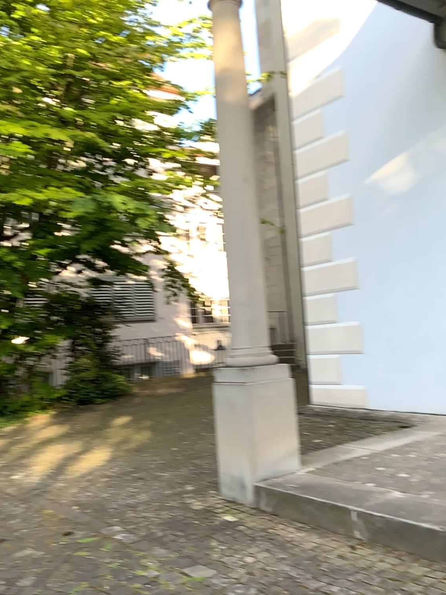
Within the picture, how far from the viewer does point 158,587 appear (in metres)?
2.95

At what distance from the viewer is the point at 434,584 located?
269 centimetres

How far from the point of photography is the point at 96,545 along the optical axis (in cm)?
362

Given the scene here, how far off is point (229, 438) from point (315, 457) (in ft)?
2.60

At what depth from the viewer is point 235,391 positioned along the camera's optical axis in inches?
167

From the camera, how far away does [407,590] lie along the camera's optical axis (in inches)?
105

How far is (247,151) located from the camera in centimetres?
451

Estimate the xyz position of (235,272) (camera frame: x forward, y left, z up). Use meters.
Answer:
(4.47, -0.09, 0.17)

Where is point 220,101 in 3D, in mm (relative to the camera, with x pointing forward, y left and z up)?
(4559, 14, 1407)

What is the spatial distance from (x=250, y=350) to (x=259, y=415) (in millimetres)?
456

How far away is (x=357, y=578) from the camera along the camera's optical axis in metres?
2.83

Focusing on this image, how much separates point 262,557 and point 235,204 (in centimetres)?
238

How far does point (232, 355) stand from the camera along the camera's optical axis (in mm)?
4396

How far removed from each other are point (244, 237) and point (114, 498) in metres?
2.12

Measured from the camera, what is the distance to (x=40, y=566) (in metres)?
3.39

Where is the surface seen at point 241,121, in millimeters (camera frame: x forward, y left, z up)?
(4483, -132, 1239)
